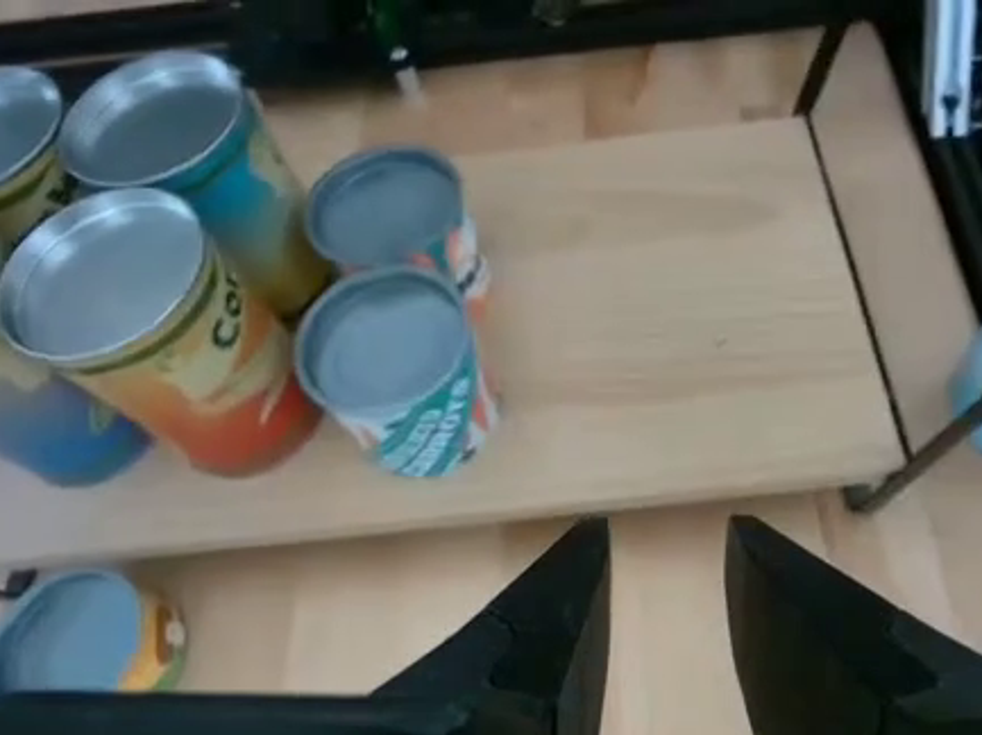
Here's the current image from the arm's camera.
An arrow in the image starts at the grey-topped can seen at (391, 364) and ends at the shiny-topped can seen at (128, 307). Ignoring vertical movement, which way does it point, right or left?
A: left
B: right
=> A
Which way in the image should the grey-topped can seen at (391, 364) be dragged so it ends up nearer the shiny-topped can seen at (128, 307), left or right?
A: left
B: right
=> A
